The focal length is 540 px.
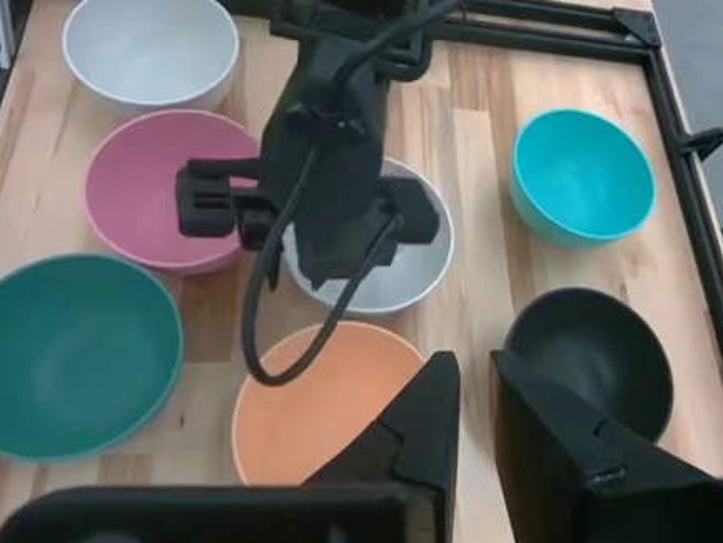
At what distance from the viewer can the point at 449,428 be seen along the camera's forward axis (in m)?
0.072

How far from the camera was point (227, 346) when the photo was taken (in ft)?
1.584

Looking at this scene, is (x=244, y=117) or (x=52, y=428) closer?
(x=52, y=428)

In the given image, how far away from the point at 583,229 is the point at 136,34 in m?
0.495

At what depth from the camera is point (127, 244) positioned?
459mm

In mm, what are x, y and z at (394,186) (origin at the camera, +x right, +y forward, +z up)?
(26, 409, 64)

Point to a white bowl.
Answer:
[421,251]

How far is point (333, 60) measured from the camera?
258mm

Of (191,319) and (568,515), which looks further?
(191,319)

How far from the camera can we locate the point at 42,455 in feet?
1.231

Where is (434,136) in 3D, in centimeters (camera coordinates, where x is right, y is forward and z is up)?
(8.4, 60.3, 15.1)

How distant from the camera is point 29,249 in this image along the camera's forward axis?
501 mm

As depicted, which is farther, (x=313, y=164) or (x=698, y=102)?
(x=698, y=102)

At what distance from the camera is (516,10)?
68.4cm

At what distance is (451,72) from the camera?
2.118ft

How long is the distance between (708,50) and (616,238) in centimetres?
216.8

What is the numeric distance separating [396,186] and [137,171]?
0.235 m

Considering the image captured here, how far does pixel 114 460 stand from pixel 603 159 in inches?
21.06
